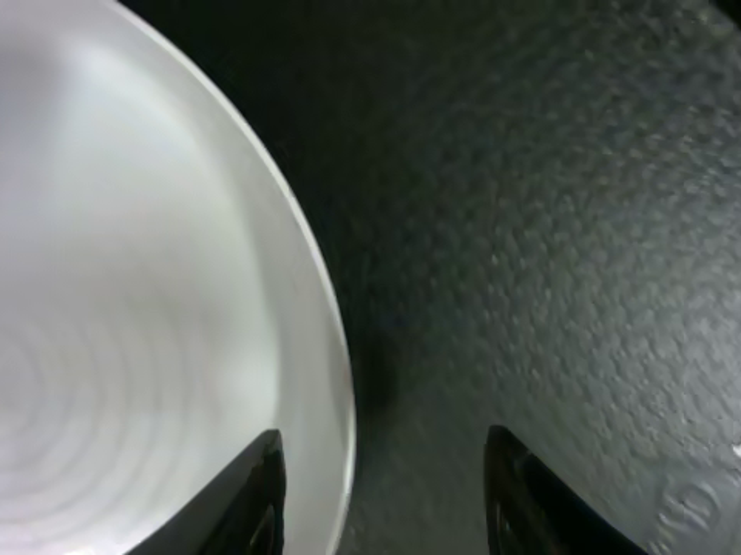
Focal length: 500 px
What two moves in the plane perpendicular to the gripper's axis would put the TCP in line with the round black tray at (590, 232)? right 47 millimetres / up 31 millimetres
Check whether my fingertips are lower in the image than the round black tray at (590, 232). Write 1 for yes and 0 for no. 1
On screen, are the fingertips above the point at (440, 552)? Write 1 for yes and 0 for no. 1
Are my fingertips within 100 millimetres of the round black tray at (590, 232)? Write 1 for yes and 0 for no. 1
